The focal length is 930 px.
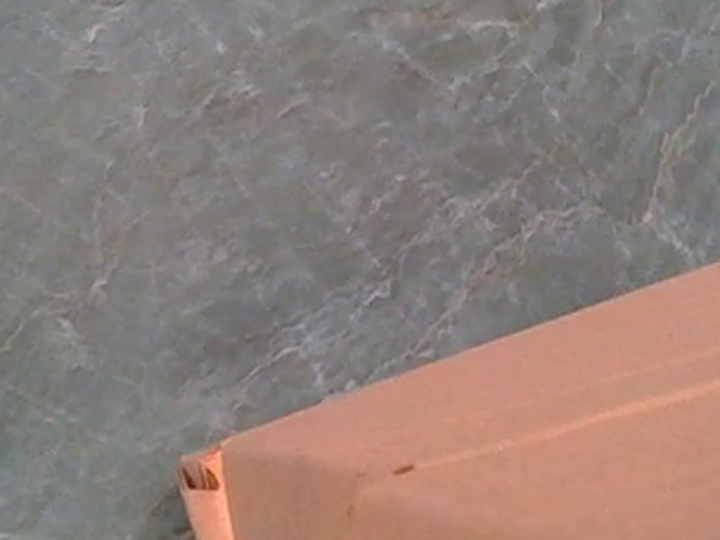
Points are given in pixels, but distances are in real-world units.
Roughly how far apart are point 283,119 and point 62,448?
4.18 inches

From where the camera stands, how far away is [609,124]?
28.9cm

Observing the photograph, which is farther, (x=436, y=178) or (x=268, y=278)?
(x=436, y=178)

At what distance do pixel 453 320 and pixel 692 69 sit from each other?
12.7 centimetres

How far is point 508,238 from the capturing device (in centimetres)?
26.4

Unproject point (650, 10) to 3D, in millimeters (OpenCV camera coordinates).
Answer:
(94, -84, 311)

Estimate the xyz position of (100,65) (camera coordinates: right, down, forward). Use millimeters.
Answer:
(-70, -55, 248)

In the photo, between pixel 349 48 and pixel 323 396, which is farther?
pixel 349 48

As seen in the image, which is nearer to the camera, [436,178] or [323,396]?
[323,396]

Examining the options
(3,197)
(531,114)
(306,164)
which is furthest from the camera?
(531,114)

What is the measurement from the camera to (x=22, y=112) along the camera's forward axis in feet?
0.776

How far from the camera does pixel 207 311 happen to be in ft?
0.760

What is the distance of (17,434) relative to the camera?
0.208m

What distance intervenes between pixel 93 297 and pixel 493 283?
0.107m

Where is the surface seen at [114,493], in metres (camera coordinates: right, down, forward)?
(-0.056, 0.051, 0.209)

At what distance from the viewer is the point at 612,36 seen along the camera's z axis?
0.303 m

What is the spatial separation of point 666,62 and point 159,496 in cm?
20.8

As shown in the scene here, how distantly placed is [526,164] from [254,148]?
80 millimetres

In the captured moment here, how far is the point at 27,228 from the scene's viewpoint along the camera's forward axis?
0.226m

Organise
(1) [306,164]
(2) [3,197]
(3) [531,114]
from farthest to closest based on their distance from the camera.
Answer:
1. (3) [531,114]
2. (1) [306,164]
3. (2) [3,197]

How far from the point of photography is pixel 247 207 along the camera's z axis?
245mm

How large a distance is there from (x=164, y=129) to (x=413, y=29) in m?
0.083

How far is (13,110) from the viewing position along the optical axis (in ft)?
0.775
